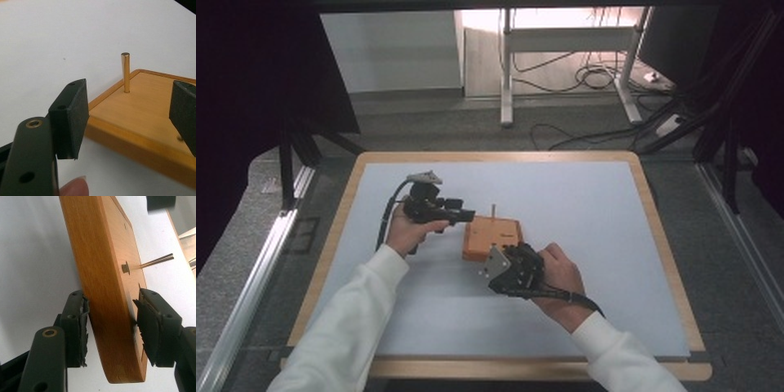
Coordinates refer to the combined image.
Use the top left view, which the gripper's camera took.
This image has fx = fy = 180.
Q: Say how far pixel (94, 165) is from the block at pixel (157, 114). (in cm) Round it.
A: approx. 7 cm
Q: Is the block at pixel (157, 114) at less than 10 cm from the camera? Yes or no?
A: no
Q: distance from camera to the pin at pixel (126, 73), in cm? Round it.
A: approx. 19 cm
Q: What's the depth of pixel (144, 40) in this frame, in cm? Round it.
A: approx. 29 cm
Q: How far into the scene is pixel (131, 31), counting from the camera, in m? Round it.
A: approx. 0.30 m
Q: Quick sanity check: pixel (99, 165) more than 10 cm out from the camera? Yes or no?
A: yes
